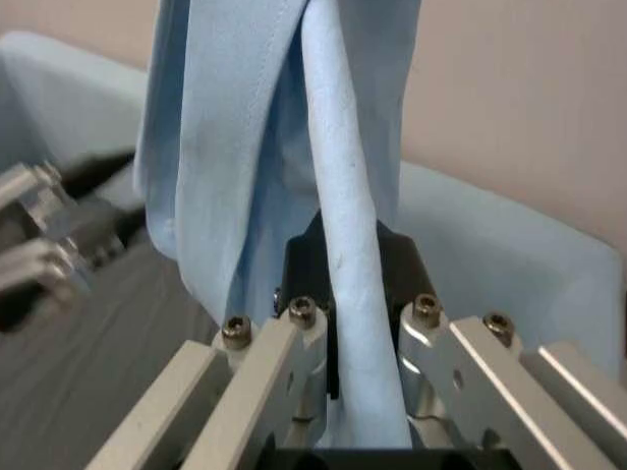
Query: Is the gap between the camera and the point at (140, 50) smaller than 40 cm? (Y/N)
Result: N.
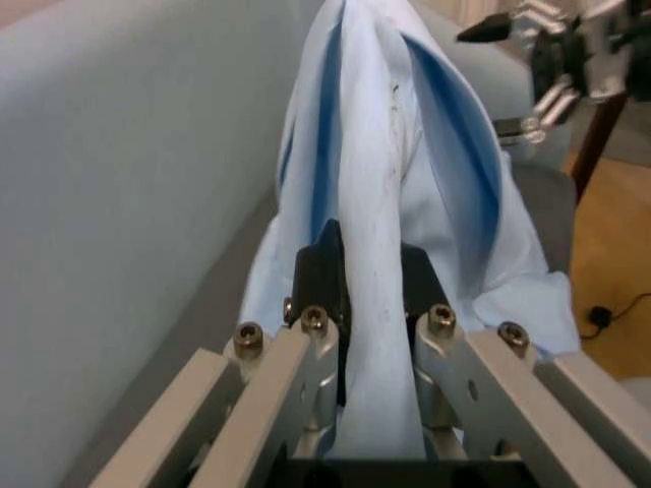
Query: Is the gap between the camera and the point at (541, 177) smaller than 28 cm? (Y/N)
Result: N.
